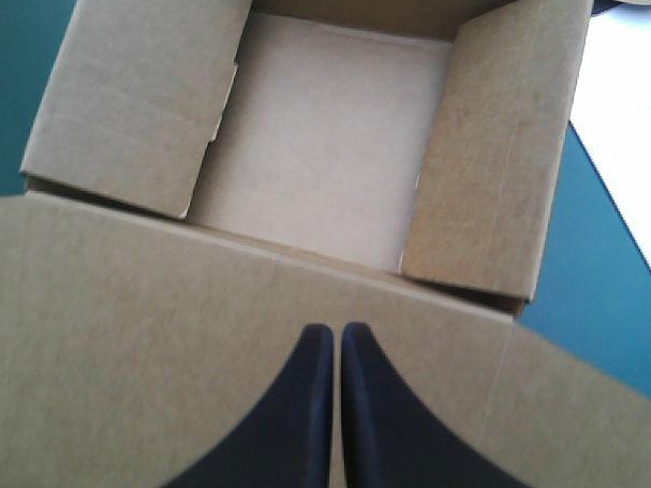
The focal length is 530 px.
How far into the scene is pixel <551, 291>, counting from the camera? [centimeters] roughly 35.7 centimeters
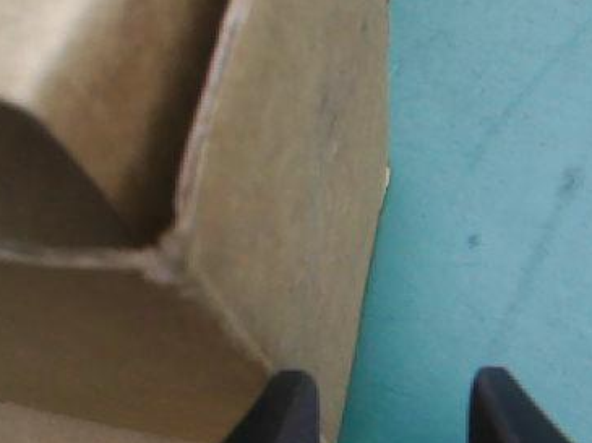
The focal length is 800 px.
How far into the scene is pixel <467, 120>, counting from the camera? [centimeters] roughly 27.0 centimeters
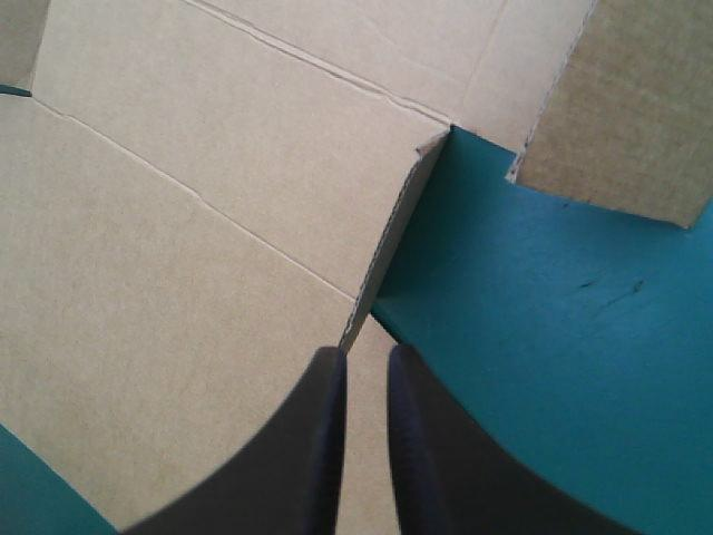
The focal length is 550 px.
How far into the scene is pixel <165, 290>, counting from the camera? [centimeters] roughly 35.4 centimeters
